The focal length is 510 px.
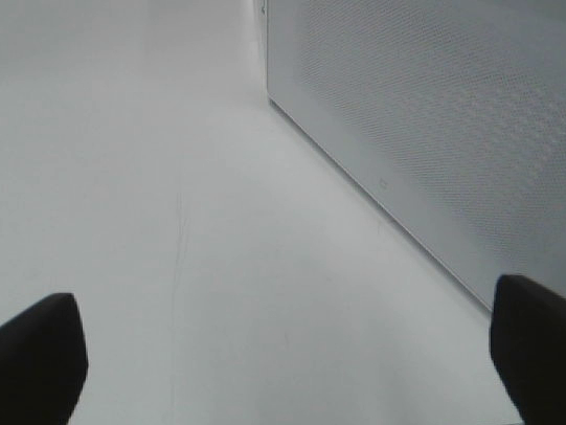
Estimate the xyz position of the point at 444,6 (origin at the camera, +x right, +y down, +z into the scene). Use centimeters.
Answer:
(9.2, -11.7, 29.1)

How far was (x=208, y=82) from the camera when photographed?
55.9 centimetres

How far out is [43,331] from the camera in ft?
0.34

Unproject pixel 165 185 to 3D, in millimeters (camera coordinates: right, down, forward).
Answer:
(-105, -24, 466)

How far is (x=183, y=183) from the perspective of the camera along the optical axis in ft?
1.53

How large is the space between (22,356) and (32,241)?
364 millimetres

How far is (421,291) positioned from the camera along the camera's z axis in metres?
0.40

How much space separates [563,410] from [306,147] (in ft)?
1.37

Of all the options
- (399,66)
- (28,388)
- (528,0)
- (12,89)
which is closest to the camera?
(28,388)

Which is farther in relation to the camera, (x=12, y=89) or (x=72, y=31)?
(x=72, y=31)

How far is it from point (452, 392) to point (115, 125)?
38.4 centimetres

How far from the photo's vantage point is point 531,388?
4.20 inches

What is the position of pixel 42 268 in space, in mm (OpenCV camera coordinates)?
(-187, 43, 410)

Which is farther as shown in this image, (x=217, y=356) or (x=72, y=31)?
(x=72, y=31)

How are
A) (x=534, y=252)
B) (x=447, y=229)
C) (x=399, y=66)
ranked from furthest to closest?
(x=447, y=229)
(x=399, y=66)
(x=534, y=252)

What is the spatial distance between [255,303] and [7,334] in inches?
11.85

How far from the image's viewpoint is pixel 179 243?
0.43m

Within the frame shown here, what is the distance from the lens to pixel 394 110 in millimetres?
369

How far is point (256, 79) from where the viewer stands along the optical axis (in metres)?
0.56

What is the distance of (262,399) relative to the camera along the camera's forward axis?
0.35m

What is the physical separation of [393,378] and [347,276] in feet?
0.28

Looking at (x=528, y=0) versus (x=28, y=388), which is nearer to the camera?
(x=28, y=388)
